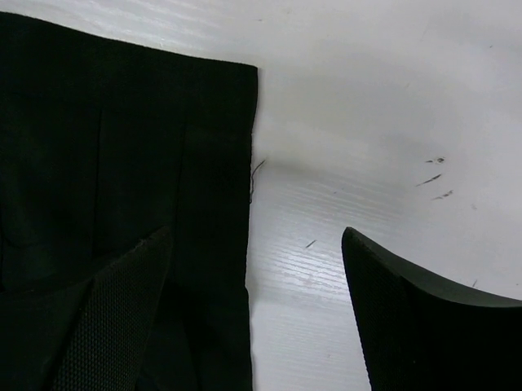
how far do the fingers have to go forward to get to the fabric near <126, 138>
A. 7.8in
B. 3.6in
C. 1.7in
C. 1.7in
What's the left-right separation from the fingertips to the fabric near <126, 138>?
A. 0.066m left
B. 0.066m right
A. 0.066m left
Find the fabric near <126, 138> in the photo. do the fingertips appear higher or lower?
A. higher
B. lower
B. lower
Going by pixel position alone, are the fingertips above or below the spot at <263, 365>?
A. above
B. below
A. above
